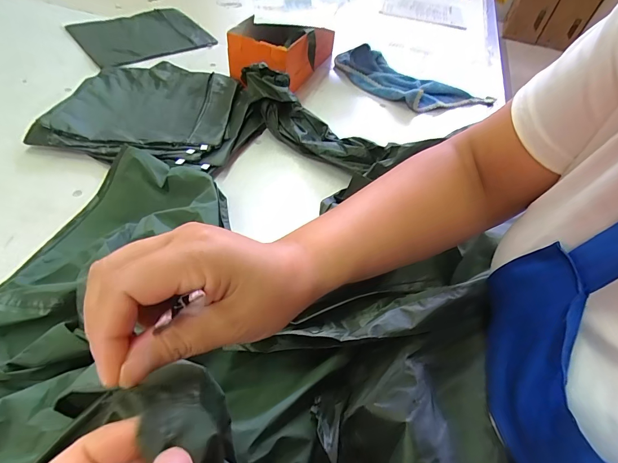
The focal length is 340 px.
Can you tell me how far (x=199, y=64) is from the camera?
940 mm

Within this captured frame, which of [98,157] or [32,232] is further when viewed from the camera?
[98,157]

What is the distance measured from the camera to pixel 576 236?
20.6 cm

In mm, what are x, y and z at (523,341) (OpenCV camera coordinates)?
(144, 74, 231)

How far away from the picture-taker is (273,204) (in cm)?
63.8

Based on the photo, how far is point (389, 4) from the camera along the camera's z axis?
1.484 m

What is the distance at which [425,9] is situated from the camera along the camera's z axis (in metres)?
1.477

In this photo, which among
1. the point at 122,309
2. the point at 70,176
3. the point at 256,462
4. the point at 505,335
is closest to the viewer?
the point at 122,309

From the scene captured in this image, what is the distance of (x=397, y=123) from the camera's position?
33.49 inches

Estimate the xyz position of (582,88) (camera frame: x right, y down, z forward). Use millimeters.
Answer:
(176, -92, 221)

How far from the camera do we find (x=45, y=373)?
0.360 metres

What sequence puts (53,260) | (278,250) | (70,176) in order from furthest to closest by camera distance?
1. (70,176)
2. (53,260)
3. (278,250)

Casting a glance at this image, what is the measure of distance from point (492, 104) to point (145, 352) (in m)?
1.025

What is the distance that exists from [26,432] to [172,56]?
2.721ft

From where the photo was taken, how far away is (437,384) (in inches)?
14.70

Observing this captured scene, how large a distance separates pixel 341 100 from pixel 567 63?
2.169ft

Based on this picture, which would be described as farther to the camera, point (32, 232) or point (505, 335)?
point (32, 232)

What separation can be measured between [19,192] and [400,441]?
657 millimetres

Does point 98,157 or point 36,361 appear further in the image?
point 98,157

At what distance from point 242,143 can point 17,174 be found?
0.382 m

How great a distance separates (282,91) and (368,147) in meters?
0.210

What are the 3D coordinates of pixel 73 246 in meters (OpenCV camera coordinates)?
(-0.346, 0.022, 0.503)

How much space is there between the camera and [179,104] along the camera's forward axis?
0.736m
